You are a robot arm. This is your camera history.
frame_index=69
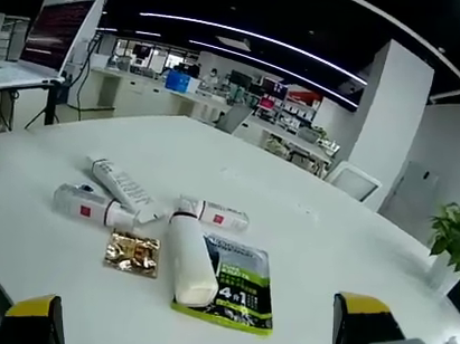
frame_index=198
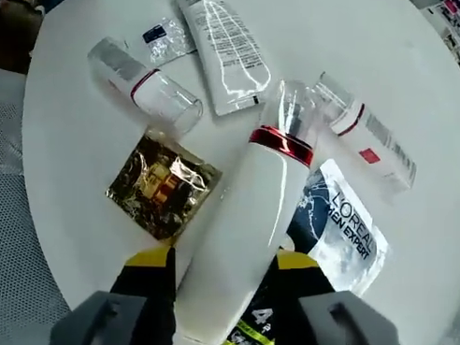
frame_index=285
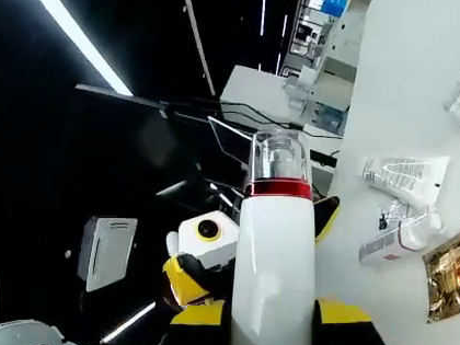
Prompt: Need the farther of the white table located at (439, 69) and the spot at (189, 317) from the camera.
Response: The white table located at (439, 69)

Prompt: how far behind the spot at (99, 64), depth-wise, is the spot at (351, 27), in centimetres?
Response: ~27.7 cm

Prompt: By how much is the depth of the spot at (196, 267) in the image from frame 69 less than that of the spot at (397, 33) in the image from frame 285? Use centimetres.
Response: 11.8 cm

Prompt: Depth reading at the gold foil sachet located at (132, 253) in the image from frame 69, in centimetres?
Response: ~25.1 cm

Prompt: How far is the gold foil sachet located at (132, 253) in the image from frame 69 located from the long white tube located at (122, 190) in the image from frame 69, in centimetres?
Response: ~11.9 cm

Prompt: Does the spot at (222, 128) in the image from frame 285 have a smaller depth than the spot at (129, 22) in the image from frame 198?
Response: No

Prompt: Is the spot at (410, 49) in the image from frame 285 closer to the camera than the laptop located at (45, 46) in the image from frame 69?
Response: Yes

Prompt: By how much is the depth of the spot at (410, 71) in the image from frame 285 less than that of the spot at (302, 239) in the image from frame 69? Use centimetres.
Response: 20.1 cm

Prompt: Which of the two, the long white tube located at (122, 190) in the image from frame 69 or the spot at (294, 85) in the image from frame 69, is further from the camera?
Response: The spot at (294, 85) in the image from frame 69

